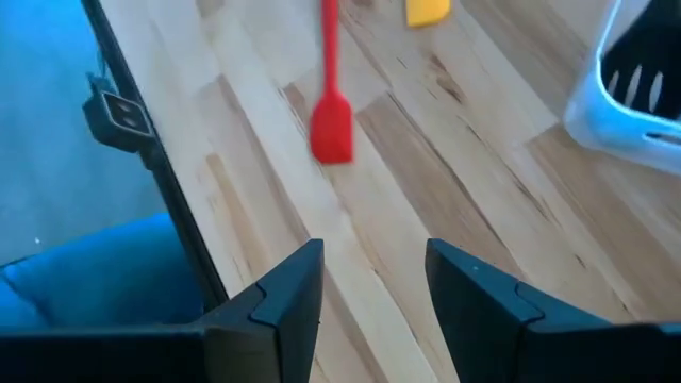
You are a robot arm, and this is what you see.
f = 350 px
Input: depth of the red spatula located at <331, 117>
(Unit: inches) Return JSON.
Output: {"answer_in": 12.1}
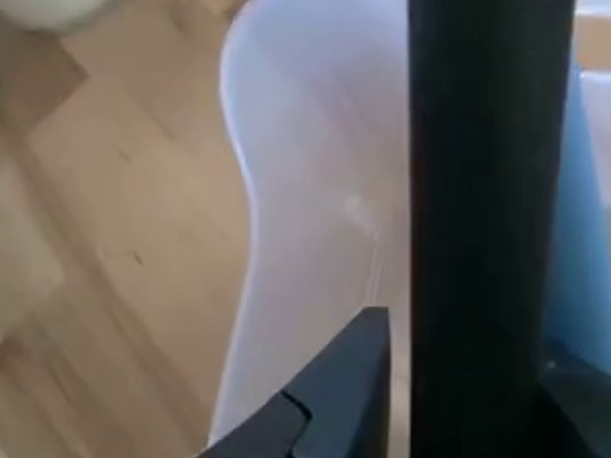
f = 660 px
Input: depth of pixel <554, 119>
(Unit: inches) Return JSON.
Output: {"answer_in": 2.4}
